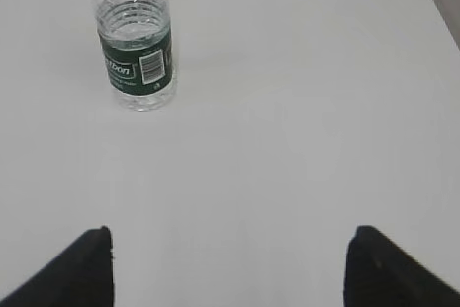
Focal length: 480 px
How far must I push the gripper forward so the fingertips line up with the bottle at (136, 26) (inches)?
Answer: About 11.2 inches
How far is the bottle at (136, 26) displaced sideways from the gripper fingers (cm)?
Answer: Left: 6.5 centimeters
